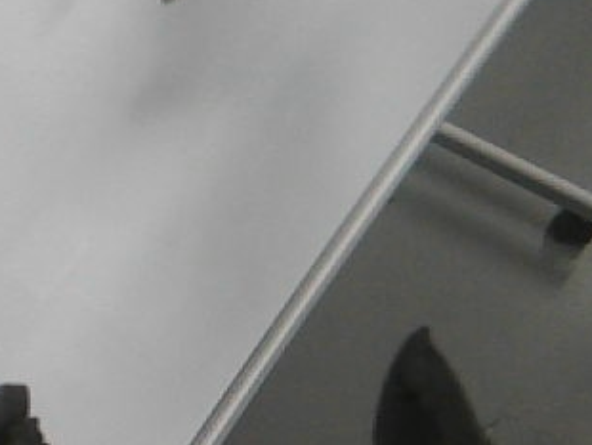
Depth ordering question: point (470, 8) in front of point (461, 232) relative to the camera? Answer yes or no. Yes.
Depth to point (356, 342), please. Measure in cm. 119.7 centimetres.
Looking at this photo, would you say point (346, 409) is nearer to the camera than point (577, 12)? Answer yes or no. Yes.
